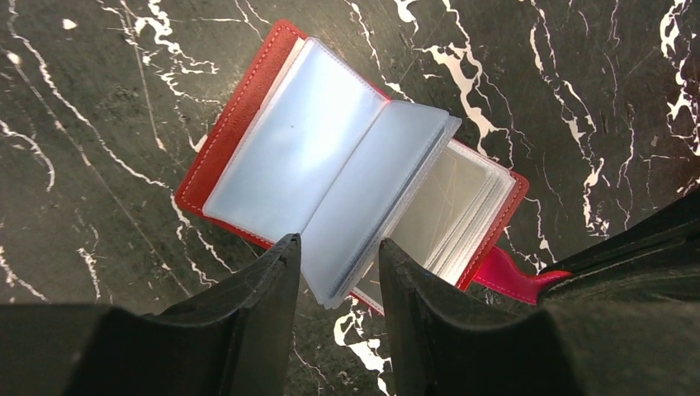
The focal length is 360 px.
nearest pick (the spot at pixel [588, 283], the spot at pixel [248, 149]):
the spot at pixel [588, 283]
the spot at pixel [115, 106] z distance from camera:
16.4 centimetres
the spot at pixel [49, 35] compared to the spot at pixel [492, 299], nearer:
the spot at pixel [49, 35]
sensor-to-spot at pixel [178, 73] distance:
16.8 centimetres
